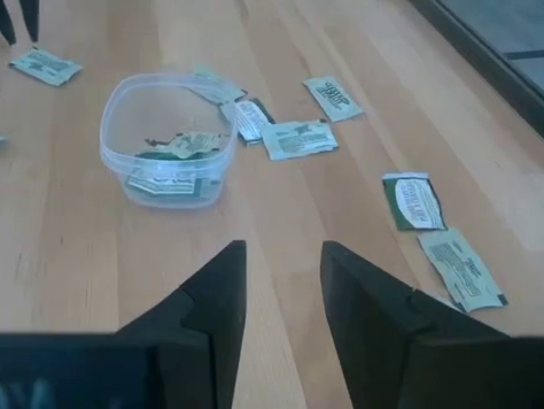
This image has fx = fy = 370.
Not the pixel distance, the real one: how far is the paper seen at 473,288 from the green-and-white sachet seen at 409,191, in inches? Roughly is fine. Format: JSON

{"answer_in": 3}

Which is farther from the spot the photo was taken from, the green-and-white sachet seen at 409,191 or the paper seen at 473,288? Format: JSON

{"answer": "green-and-white sachet"}

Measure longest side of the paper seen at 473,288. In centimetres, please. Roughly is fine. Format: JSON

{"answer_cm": 6}

